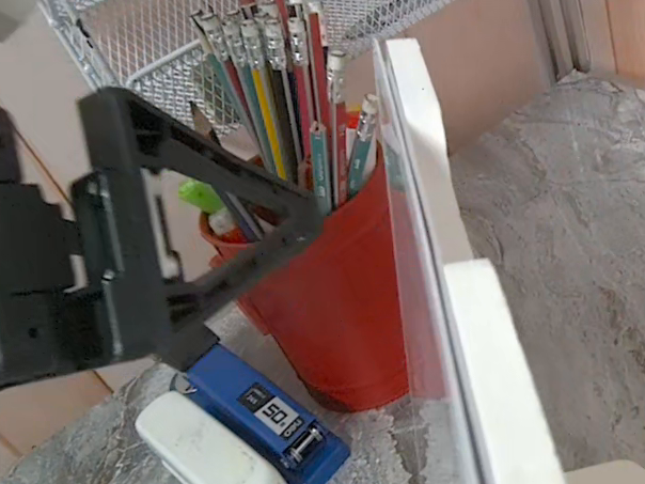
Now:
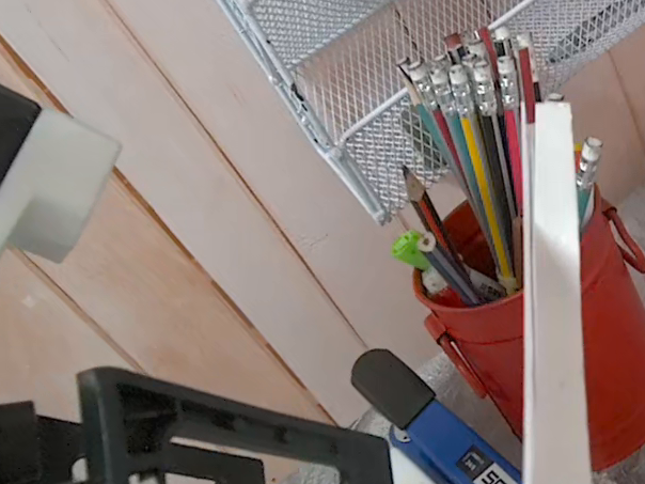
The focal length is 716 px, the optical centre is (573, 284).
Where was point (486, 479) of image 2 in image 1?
[267, 411]
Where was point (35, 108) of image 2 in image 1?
moved
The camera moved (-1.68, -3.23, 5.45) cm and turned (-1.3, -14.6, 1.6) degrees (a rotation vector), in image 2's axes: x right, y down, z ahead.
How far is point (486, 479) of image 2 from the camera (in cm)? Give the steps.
Same point in image 1: (267, 411)
Lens distortion: small, but non-square pixels can throw off triangulation
Depth by eye ≈ 34.4 cm
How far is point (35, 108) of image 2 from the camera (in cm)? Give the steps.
Same point in image 1: it moved, so can't triangulate
Depth by eye ≈ 17.8 cm
